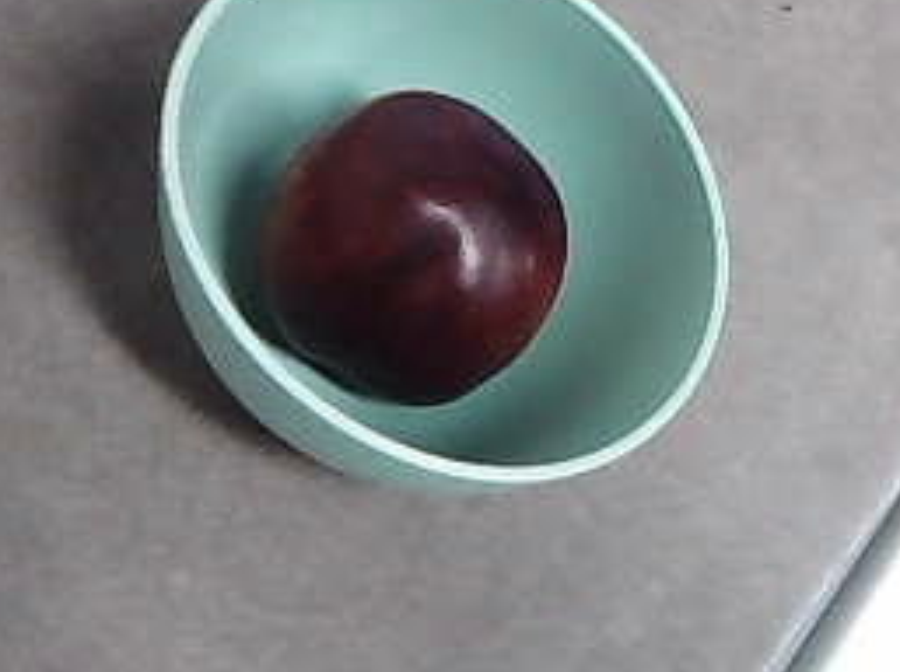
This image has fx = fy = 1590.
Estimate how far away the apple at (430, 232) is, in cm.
32.1
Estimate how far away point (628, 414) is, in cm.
32.6
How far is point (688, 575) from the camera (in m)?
0.375
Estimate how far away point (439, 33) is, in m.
0.350
